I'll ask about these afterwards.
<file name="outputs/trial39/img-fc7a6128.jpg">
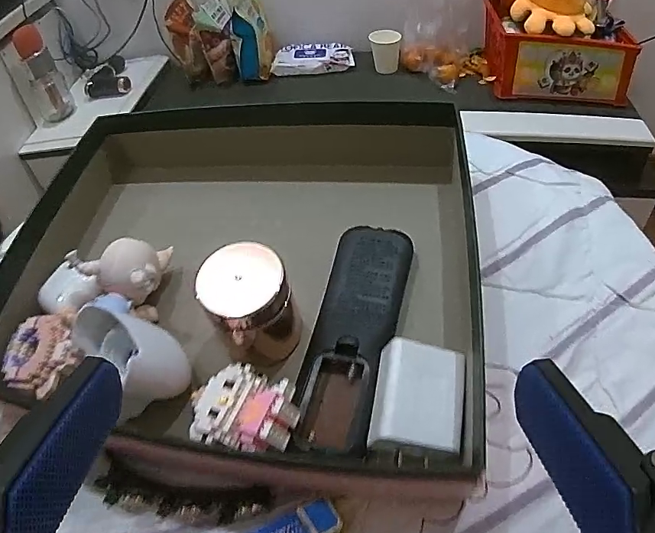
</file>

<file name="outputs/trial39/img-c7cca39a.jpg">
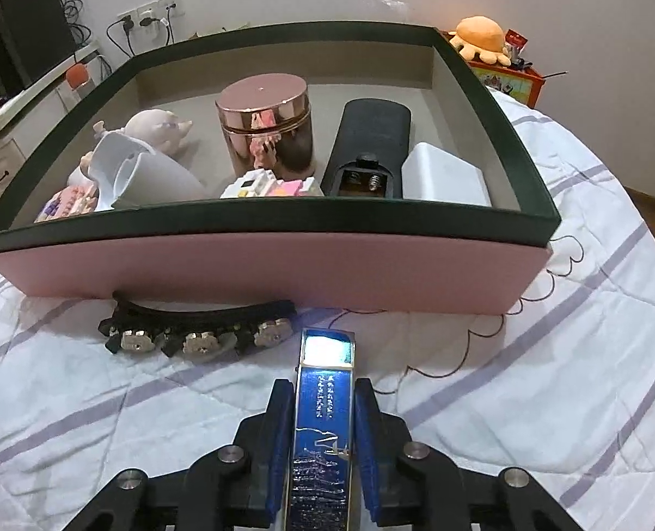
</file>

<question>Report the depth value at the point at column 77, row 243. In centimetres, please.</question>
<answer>10.5</answer>
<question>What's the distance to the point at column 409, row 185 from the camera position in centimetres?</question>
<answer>13.7</answer>
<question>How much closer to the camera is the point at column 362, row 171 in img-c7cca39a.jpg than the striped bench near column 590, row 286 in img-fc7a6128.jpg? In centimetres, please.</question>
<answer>9.2</answer>
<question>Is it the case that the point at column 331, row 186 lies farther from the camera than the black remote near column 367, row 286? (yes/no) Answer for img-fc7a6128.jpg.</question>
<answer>Yes</answer>
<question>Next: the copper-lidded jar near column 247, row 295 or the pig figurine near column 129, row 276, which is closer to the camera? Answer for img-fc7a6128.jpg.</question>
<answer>copper-lidded jar</answer>
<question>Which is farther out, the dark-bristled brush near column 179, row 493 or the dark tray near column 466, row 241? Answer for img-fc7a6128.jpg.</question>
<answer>dark tray</answer>
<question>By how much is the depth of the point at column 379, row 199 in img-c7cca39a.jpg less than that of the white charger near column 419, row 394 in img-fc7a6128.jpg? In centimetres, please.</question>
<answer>10.4</answer>
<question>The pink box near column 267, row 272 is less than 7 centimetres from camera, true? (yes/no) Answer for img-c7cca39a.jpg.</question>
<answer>No</answer>
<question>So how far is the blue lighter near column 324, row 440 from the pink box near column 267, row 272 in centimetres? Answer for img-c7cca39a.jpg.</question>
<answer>5.9</answer>
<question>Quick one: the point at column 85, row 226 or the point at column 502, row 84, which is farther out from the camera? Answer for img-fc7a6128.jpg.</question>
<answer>point at column 502, row 84</answer>
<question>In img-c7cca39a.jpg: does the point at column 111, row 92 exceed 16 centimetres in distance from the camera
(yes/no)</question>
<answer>Yes</answer>
